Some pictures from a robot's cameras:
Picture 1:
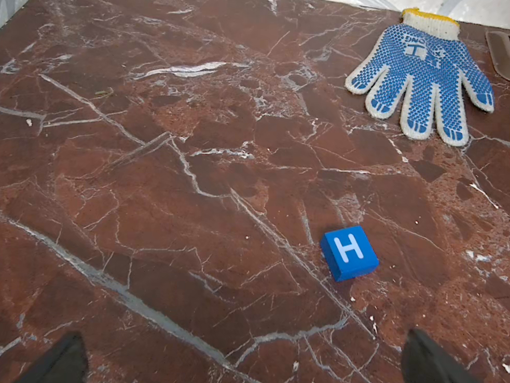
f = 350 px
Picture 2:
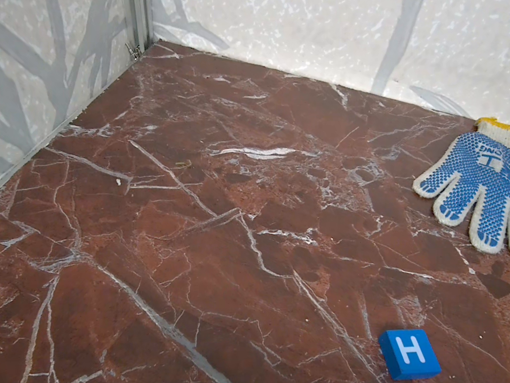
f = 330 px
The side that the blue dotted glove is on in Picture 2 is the right.
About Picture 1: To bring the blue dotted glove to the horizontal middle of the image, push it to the left.
